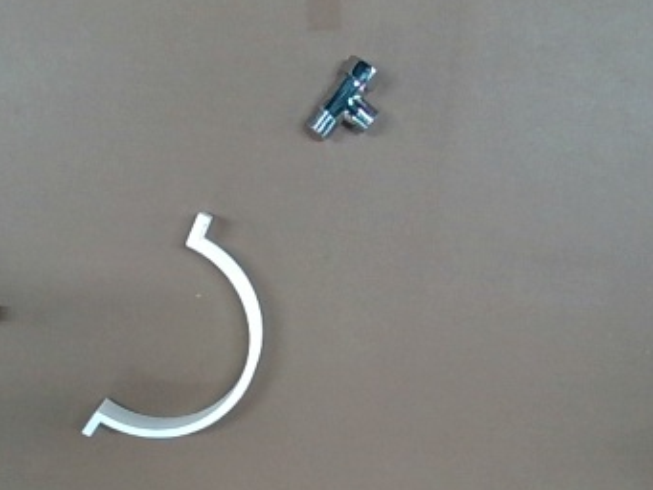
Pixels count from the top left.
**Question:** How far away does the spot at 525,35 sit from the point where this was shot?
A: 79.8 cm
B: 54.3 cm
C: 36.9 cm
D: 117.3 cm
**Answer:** B

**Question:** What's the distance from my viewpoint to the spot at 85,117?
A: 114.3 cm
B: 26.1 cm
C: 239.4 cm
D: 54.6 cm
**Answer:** D

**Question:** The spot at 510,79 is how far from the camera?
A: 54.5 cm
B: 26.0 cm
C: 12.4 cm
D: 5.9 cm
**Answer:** A

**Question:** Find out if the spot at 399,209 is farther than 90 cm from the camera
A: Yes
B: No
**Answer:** B

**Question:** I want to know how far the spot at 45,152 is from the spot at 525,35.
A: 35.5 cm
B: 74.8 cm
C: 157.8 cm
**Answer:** A

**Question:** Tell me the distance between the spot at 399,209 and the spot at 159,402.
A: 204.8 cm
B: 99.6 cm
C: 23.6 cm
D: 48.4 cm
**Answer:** C

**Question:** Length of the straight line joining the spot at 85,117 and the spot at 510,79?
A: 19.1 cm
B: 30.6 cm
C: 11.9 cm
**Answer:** B

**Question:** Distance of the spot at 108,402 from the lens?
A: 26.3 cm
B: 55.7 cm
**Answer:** B

